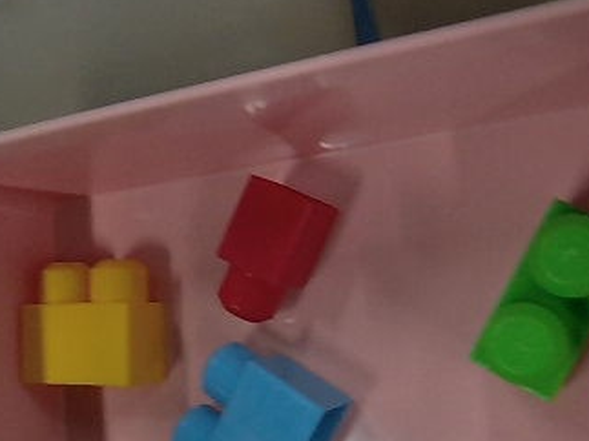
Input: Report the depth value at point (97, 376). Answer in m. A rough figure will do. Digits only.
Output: 0.38
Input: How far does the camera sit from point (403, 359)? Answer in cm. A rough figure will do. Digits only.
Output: 35
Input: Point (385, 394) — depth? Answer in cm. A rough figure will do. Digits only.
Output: 36
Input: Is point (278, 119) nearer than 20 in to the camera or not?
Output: yes
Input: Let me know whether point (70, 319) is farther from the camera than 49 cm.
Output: no
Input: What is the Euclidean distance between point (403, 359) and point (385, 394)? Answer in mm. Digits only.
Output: 17
